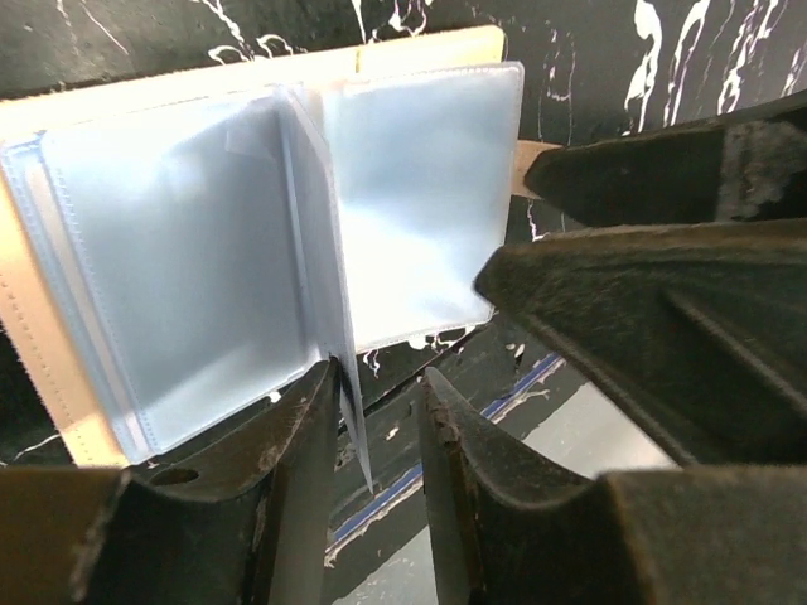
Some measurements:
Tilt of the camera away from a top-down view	48°
